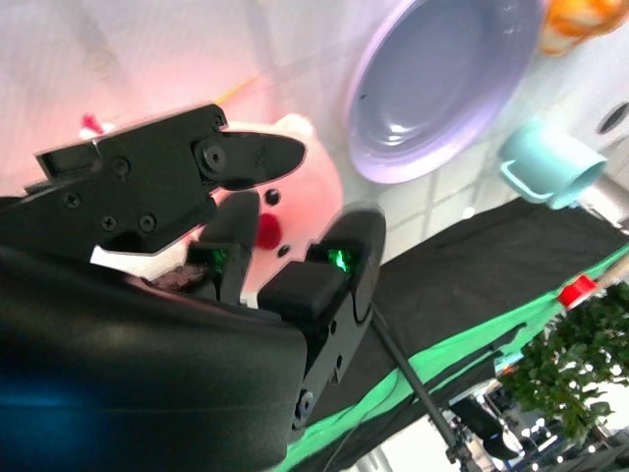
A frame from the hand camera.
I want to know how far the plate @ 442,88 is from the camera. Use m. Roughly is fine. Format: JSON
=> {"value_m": 0.35}
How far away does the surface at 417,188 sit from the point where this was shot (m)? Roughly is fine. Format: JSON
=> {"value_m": 0.46}
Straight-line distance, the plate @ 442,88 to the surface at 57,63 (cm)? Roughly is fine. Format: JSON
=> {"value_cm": 30}
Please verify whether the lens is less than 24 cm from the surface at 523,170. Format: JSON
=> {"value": false}
